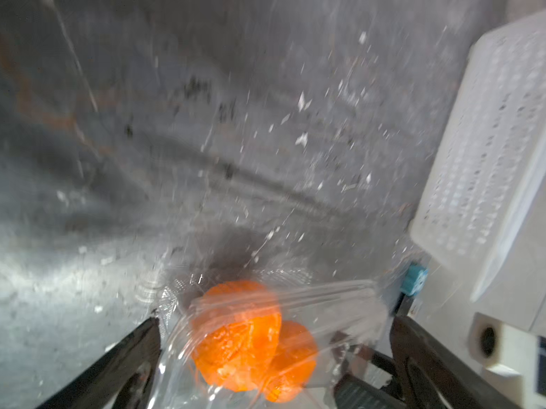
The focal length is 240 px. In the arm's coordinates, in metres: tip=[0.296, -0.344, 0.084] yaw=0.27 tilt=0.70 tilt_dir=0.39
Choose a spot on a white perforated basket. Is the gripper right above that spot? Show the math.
White perforated basket: pixel (530, 62)
Spot straight below the gripper: (200, 249)
Error right in the picture ≈ 0.355 m
Error up in the picture ≈ 0.117 m
Picture right, in the arm's axes = (cos(yaw), sin(yaw)) = (cos(0.27), sin(0.27)) = (0.964, 0.267)
Picture up, in the arm's axes = (-sin(yaw), cos(yaw)) = (-0.267, 0.964)
Move = error right × picture right + error up × picture up = 0.355 × (0.964, 0.267) + 0.117 × (-0.267, 0.964) = (0.311, 0.208) m
Goal = tip + move = (0.296, -0.344) + (0.311, 0.208) = (0.607, -0.136) m
Distance to move = √(0.311² + 0.208²) = 0.374 m
Lined up (within 0.02 m)? 0.374 ≥ 0.02, so no
